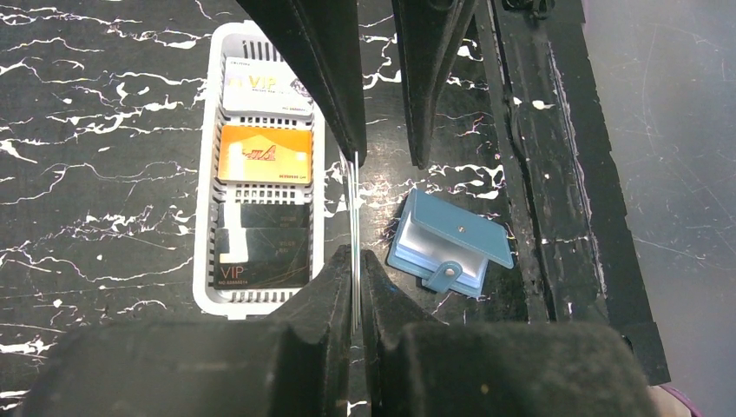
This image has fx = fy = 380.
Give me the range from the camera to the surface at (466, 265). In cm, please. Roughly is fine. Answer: 38cm.
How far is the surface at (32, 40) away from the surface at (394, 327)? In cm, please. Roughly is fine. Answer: 48cm.
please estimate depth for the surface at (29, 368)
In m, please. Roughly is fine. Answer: 0.31m.
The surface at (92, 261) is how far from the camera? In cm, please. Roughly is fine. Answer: 33cm.
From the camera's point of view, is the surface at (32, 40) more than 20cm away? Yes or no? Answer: Yes.
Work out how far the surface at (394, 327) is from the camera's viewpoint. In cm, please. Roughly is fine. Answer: 7cm.
